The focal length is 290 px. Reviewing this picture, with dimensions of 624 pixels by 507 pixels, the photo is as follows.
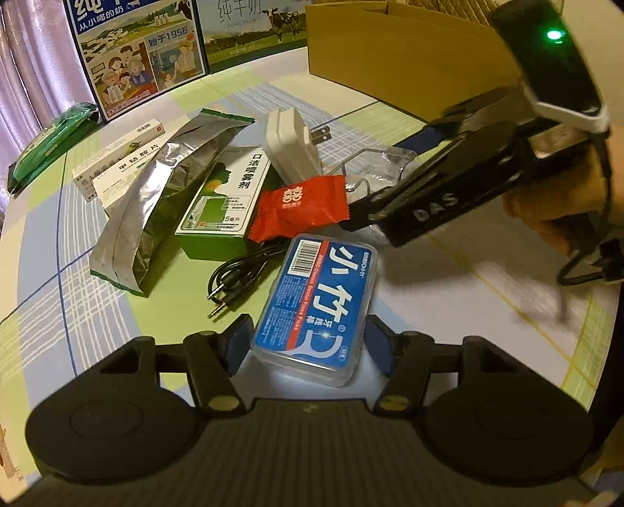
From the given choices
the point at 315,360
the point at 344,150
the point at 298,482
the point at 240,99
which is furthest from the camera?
the point at 240,99

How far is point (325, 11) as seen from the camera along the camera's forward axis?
313 millimetres

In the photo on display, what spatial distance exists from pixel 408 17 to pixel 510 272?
500 mm

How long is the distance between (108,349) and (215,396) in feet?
0.499

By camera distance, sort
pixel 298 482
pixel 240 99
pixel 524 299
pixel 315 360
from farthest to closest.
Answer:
1. pixel 240 99
2. pixel 524 299
3. pixel 315 360
4. pixel 298 482

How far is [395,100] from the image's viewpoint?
0.352 meters

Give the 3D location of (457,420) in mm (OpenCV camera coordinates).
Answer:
(32, 37, 49)

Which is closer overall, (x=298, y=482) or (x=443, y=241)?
(x=298, y=482)

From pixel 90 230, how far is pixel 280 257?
214mm

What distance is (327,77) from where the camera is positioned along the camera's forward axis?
1.350 feet

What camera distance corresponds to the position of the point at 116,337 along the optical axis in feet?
0.530

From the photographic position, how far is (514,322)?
161 mm

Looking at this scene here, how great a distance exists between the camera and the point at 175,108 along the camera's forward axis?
1.273 ft

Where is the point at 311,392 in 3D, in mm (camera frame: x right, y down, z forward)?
(1, 77, 145)

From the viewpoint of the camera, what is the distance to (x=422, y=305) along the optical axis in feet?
0.570

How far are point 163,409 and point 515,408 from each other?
0.082 meters

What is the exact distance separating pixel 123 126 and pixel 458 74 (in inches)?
19.46

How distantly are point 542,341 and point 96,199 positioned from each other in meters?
0.449

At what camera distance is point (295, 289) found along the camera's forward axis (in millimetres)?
149

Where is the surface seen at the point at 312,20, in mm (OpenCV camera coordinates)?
(4, -352, 339)

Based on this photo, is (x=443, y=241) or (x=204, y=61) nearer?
(x=443, y=241)

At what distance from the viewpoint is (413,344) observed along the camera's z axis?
9.0cm
